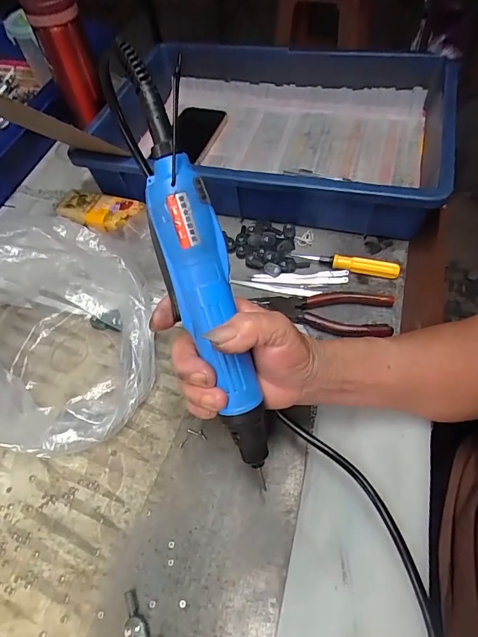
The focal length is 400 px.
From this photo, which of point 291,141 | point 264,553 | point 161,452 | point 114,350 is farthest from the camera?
point 291,141

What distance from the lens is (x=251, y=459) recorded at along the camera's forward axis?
0.282 meters

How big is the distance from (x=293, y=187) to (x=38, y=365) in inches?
12.53

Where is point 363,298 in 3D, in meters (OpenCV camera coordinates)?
(0.125, -0.020, 0.404)

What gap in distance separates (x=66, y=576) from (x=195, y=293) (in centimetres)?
24.4

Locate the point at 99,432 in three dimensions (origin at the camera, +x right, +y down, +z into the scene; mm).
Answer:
(-119, 97, 342)

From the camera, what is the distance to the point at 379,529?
0.967 feet

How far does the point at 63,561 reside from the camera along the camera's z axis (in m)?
0.309

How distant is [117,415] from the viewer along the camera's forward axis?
13.83 inches

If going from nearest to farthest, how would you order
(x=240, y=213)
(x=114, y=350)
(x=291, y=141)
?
1. (x=114, y=350)
2. (x=240, y=213)
3. (x=291, y=141)

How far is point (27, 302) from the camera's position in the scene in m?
0.451

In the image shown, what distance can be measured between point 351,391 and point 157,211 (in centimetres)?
18.6

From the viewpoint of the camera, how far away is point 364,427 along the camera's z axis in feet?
1.084

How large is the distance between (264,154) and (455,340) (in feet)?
1.197

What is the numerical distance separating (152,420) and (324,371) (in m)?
0.172

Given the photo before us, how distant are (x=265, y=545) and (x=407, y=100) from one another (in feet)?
1.826

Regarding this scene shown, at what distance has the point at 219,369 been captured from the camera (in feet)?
0.836

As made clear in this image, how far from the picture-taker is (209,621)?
0.917 ft

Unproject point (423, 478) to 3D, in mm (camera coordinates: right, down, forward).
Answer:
(142, 124, 308)

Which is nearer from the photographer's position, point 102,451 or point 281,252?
point 102,451

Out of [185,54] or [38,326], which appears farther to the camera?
[185,54]

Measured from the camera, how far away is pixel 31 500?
0.335 meters

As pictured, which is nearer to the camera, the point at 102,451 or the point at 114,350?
the point at 102,451
